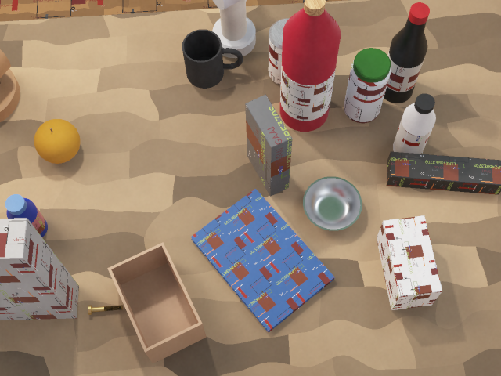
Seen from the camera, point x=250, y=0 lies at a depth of seven feet.
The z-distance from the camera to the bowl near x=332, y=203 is four feet.
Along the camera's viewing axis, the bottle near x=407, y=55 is four feet out.
